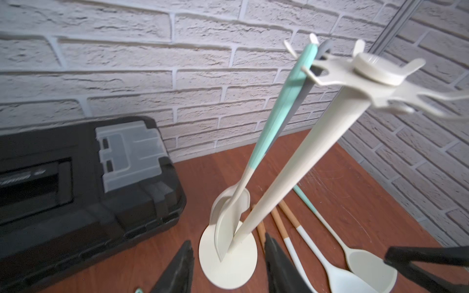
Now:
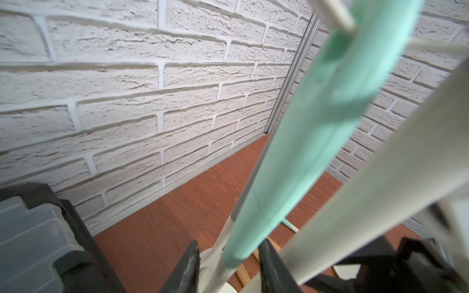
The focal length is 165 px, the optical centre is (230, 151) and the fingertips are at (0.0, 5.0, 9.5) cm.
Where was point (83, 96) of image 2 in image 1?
[181, 66]
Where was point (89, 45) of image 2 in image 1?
[192, 32]
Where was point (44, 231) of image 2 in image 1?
[154, 142]
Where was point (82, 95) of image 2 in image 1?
[181, 65]
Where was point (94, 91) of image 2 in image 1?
[188, 63]
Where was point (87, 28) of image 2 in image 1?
[194, 21]
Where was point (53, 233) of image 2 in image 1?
[157, 145]
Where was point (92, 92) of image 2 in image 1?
[187, 64]
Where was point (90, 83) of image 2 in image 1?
[187, 58]
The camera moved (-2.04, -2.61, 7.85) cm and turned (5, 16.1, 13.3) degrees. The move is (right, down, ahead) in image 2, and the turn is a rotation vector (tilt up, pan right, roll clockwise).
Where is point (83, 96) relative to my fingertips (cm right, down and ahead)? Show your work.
Same point in image 1: (181, 66)
Lens distortion: small, but non-square pixels can throw off triangulation
Depth ~ 22.5 cm
Right of the camera ~ -20.2 cm
Down from the camera ~ -7.0 cm
Offset = (right, down, depth) - fingertips = (-20.2, -7.0, 22.5) - (0.0, 5.0, 9.5) = (-20.2, -12.0, 13.0) cm
Between the fingers? no
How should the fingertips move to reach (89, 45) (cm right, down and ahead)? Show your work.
Same point in image 1: (192, 32)
Lens distortion: small, but non-square pixels can throw off triangulation
Depth ~ 20.2 cm
Right of the camera ~ -17.4 cm
Down from the camera ~ -12.2 cm
Offset = (right, down, depth) - fingertips = (-17.4, -12.2, 20.2) - (0.0, 5.0, 9.5) = (-17.4, -17.2, 10.7) cm
Between the fingers? no
